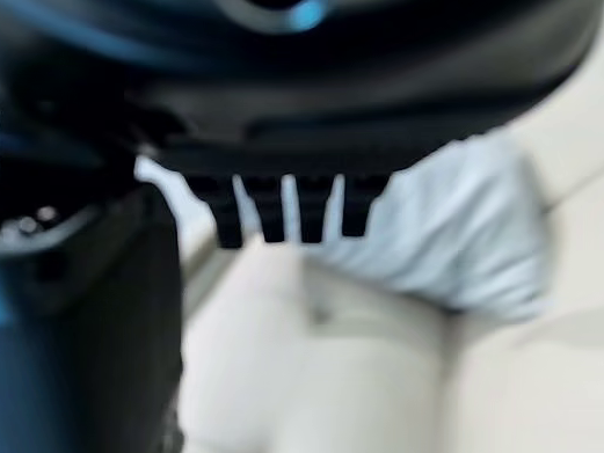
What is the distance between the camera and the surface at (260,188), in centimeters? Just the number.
10.5
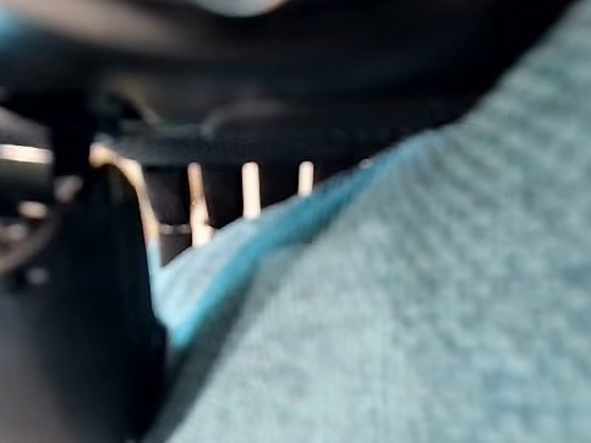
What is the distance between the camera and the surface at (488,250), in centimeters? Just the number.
4.2
